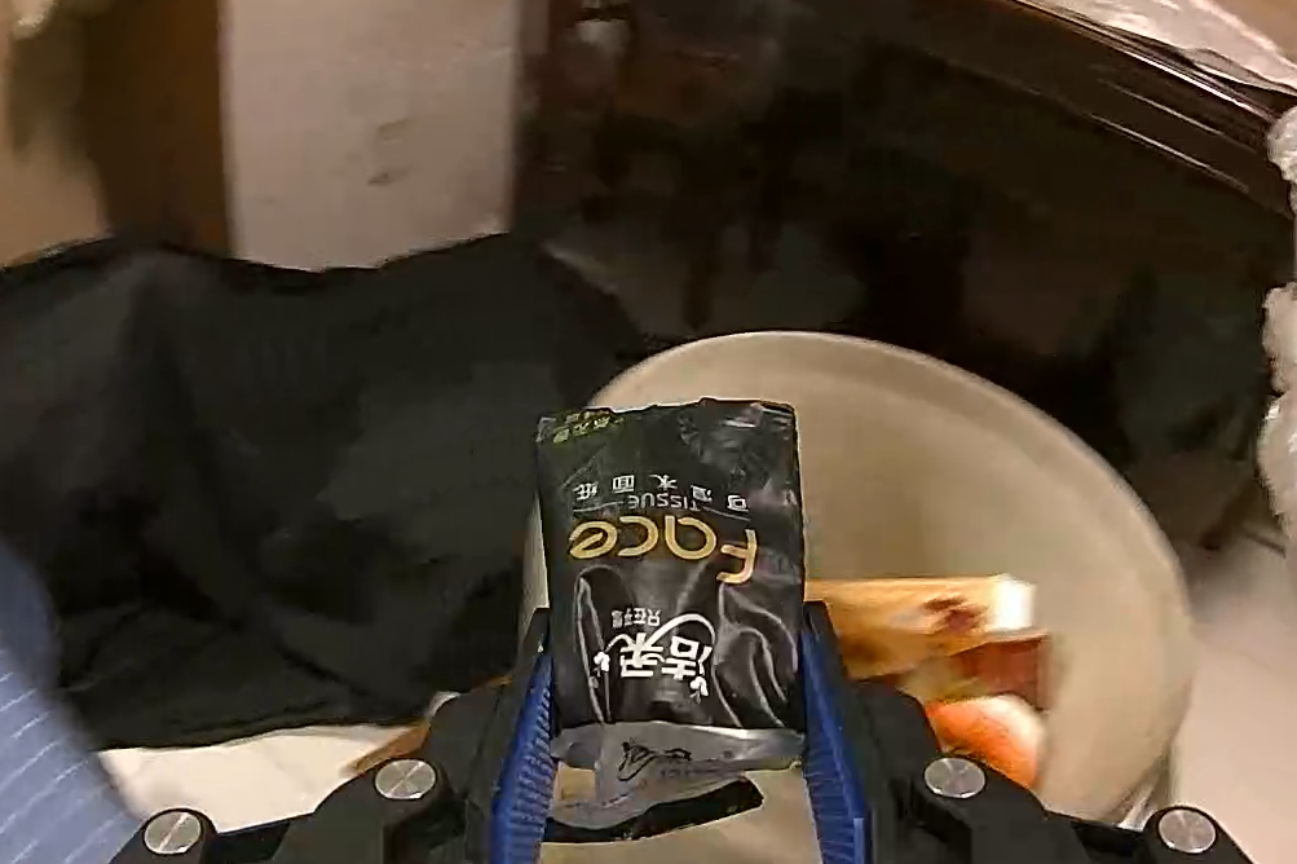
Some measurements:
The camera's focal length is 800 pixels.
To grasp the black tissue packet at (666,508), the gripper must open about 35mm.
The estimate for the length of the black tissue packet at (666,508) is 61mm.
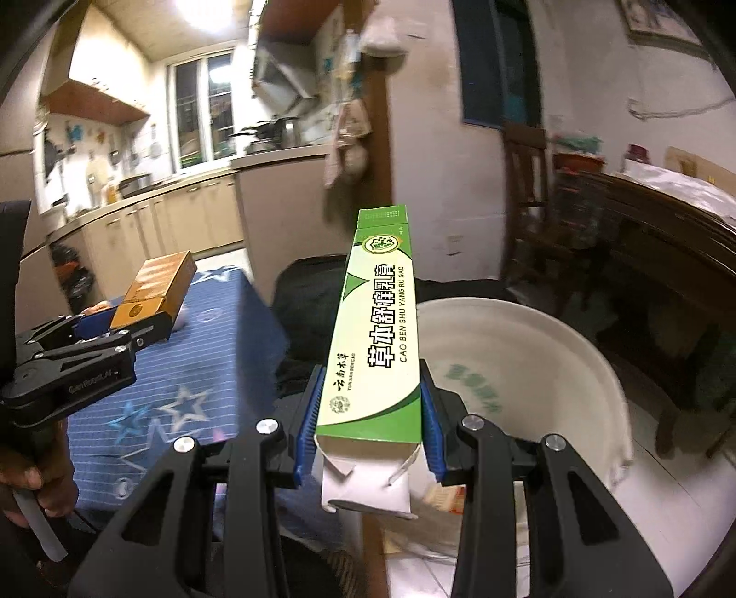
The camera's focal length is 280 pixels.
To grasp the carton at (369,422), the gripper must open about 34mm.
